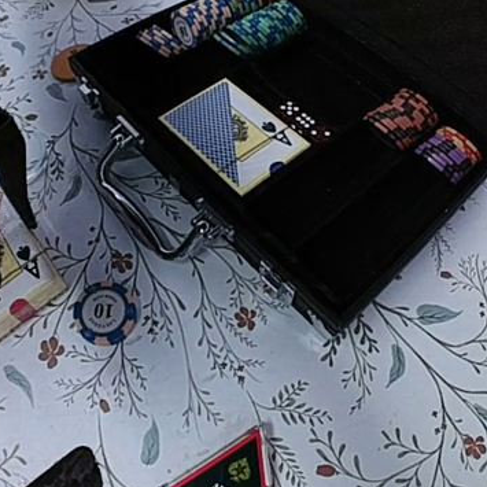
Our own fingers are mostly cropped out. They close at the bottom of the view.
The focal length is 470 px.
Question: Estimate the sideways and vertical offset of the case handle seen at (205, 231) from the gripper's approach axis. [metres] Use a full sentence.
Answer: It's 0.054 metres left and 0.028 metres down in the gripper's frame.

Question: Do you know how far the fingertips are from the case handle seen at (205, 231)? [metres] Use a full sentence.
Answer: The straight-line distance between the gripper tips and the case handle seen at (205, 231) is 0.199 metres.

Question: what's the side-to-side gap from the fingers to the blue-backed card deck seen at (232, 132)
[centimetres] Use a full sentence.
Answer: With respect to the gripper tips, the lateral displacement of the blue-backed card deck seen at (232, 132) is 4.3 centimetres left.

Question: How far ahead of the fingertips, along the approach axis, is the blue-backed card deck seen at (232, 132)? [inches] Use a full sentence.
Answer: For the fingertips to be even with the blue-backed card deck seen at (232, 132), the arm must advance 10.0 inches.

